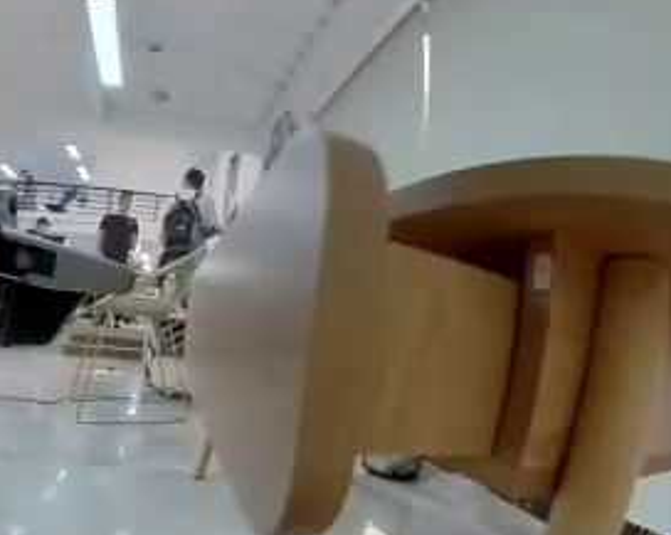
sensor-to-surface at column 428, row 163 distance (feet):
6.1
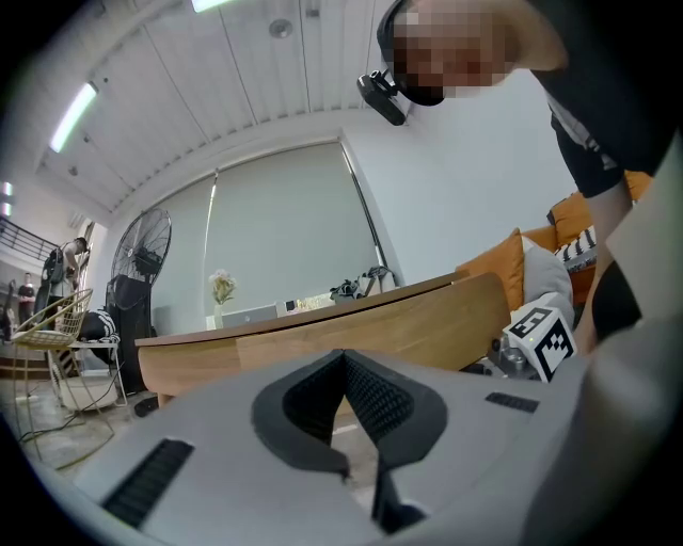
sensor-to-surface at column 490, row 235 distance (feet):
3.9
